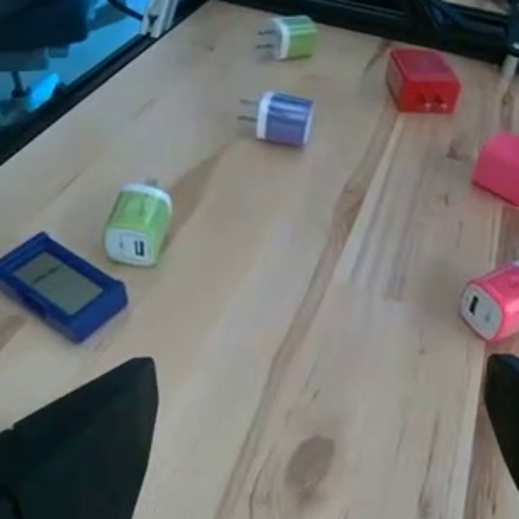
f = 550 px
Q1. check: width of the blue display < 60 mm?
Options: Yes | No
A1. Yes

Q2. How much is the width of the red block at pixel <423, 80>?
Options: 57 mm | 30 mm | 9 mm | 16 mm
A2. 57 mm

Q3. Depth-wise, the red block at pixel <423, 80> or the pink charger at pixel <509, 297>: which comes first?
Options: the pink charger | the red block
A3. the pink charger

